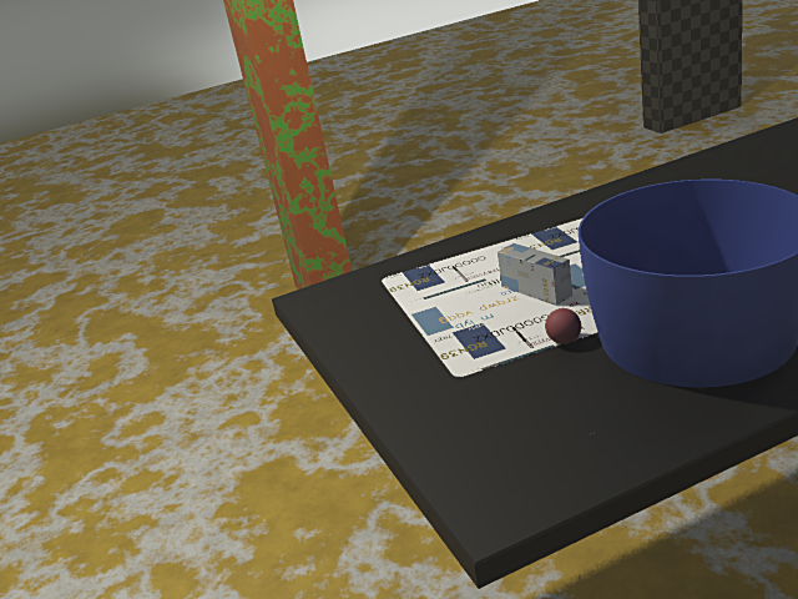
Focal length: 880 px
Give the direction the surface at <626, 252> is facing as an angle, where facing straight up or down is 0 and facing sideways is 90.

83°

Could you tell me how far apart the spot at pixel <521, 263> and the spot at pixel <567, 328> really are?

14cm

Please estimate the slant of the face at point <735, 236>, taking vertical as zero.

7°

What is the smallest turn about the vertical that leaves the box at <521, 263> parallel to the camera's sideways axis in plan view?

50°

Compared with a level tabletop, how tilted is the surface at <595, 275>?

87°

